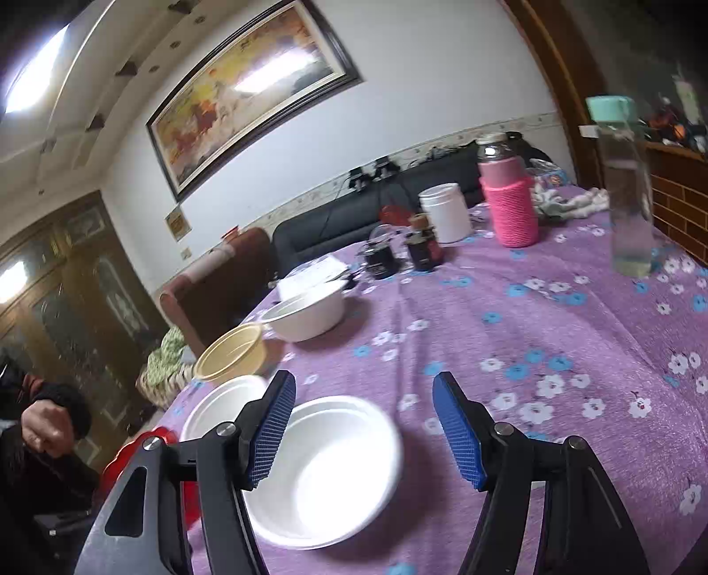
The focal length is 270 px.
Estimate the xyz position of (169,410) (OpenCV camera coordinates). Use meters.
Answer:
(-0.357, 0.198, 0.388)

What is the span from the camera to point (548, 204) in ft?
1.301

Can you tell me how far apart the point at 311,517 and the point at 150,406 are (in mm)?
3155

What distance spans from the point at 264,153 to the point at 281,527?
2.102 m

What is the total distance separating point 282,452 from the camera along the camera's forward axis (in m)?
0.207

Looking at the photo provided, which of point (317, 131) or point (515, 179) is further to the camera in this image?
point (317, 131)

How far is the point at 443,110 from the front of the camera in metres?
1.326

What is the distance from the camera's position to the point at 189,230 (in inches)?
85.57

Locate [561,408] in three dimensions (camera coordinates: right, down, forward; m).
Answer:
(0.153, 0.079, 0.156)

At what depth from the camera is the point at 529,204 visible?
342mm

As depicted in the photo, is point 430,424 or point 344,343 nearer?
point 430,424

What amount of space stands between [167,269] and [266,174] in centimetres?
175.2

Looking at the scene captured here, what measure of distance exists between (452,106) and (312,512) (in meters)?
1.892

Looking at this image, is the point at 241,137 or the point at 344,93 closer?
the point at 344,93

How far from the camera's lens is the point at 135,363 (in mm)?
2351

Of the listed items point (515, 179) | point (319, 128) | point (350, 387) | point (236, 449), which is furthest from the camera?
point (319, 128)

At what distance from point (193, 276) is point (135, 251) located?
2.268m

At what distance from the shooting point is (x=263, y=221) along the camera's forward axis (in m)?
1.988

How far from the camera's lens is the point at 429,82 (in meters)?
1.241

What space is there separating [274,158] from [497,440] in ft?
6.825

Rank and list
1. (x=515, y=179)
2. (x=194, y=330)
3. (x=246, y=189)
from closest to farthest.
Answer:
(x=515, y=179), (x=194, y=330), (x=246, y=189)

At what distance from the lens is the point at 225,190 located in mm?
1897

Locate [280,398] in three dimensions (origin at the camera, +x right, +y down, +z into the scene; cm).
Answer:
(-3.2, 3.7, 10.0)
